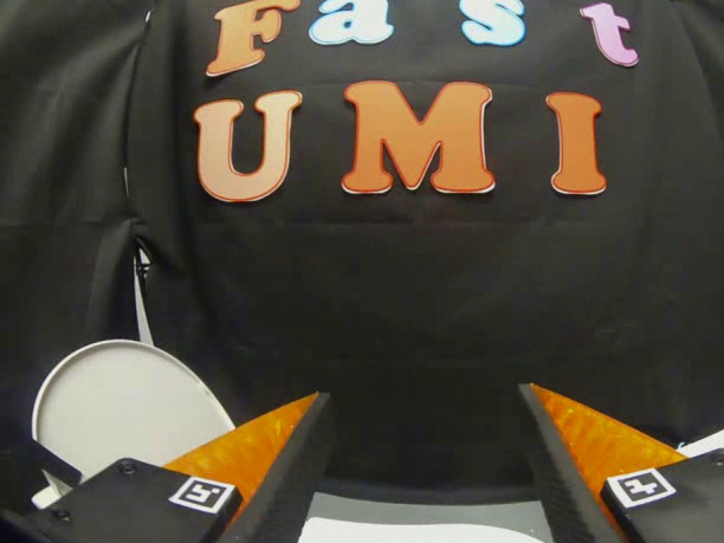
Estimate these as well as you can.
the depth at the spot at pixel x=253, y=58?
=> 99 cm.
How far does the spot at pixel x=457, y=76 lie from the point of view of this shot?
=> 92 cm.
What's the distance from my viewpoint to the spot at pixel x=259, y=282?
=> 109 cm.
